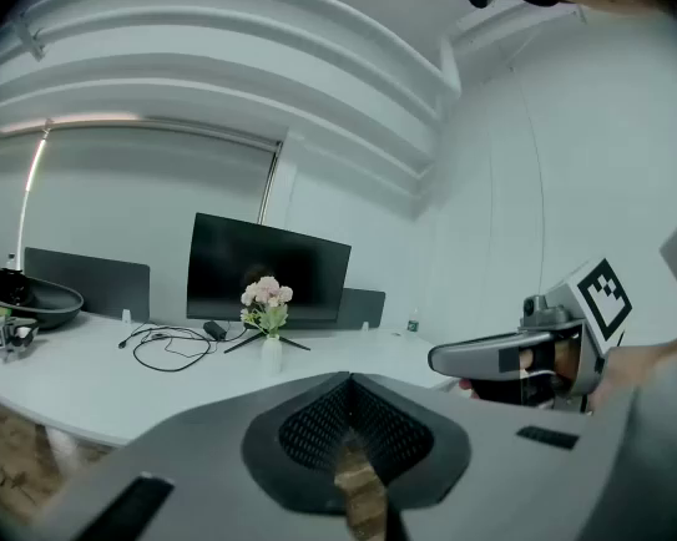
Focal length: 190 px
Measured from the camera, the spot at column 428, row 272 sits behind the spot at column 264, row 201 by 24.9 cm.
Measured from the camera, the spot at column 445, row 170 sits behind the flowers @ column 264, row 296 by 63.9 cm.
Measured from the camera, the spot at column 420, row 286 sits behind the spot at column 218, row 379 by 81.9 cm.
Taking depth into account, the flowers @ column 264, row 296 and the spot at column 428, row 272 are 108.2 cm apart.
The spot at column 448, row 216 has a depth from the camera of 112.3 cm.
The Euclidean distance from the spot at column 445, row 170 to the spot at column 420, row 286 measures 85.8 cm.
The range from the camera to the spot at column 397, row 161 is 119.4 cm.
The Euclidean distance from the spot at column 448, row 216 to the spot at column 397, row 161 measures 51.9 cm.
